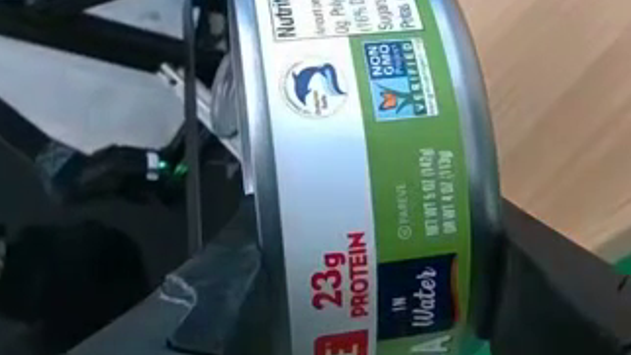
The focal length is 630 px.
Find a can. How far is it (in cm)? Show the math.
Location: (369, 161)
Edges: (247, 186), (492, 143)
Apparent size = √((492 - 247)² + (186 - 143)²) = 249 px
Actual size ≈ 3.5 cm
Depth = focal length · actual size / apparent size = 630 · 3.5 / 249 = 8.9 cm
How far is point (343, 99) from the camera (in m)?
0.087
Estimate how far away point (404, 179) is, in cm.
8.7
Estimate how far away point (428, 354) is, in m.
0.095
